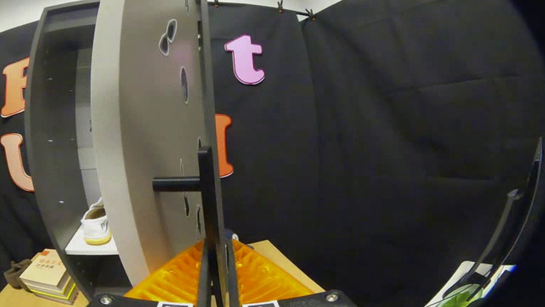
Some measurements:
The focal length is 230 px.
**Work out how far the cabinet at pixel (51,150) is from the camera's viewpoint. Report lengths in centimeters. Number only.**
32.3

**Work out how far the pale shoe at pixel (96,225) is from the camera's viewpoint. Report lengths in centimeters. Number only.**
36.8

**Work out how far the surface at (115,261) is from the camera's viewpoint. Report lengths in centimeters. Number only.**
51.7

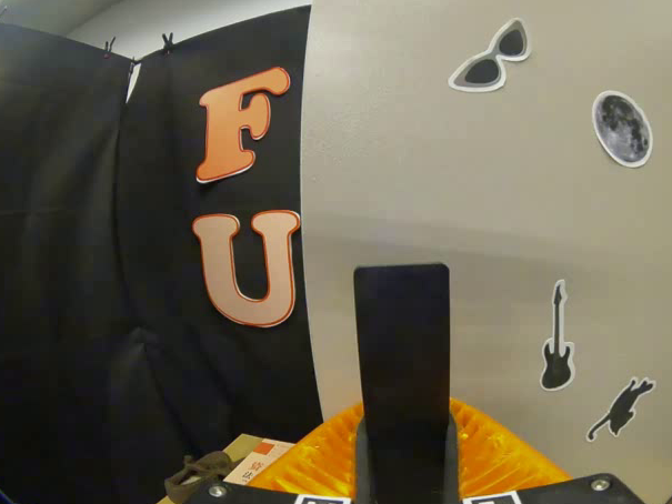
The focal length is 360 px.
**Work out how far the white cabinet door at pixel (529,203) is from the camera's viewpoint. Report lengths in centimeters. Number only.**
15.4

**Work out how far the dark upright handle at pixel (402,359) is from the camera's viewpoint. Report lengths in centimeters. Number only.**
11.5

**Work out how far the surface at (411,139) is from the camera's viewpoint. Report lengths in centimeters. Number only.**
16.1

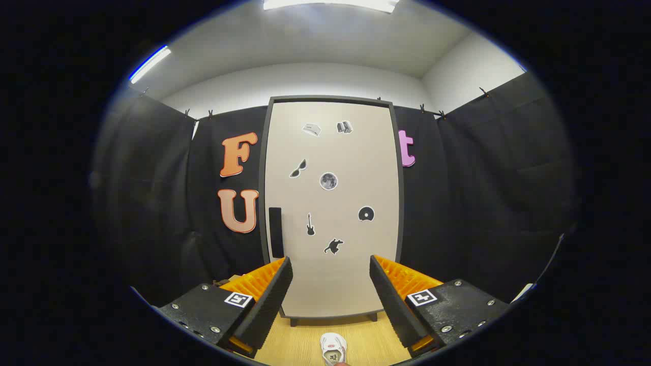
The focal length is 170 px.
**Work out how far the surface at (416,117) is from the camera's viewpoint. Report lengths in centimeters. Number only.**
107.5

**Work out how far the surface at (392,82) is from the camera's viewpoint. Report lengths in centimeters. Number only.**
109.3

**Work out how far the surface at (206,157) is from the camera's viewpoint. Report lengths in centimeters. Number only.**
90.0

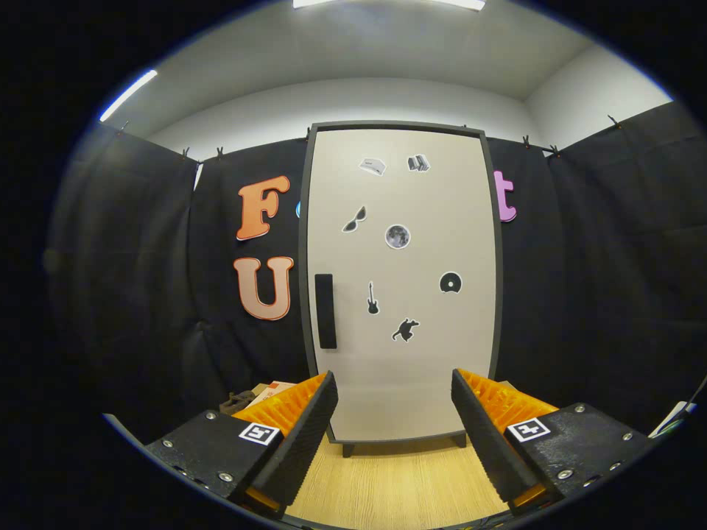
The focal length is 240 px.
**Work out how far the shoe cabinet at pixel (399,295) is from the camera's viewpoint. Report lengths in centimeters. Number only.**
40.0

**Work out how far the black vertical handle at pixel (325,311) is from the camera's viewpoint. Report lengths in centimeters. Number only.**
38.5

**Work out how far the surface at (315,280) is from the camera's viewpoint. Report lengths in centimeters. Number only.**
38.7

